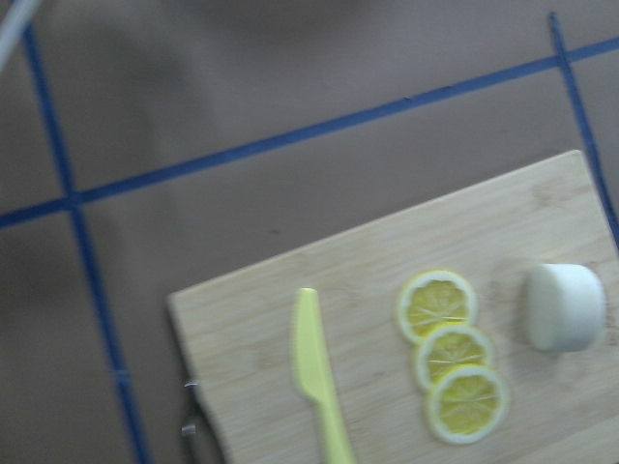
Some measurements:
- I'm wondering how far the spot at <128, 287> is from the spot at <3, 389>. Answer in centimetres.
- Around 11.3 cm, point to point.
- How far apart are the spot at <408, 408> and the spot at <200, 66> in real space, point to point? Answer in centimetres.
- 30.2 cm
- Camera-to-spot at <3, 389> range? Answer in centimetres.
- Close to 32.1 cm.
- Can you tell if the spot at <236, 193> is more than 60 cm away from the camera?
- no
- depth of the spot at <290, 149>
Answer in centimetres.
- I'd estimate 34.8 cm.
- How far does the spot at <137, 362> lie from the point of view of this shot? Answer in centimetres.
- Maybe 33.0 cm.
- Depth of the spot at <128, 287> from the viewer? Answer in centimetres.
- Maybe 33.3 cm.
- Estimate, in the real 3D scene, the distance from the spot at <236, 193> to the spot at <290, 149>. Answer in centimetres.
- Estimated: 5.4 cm.
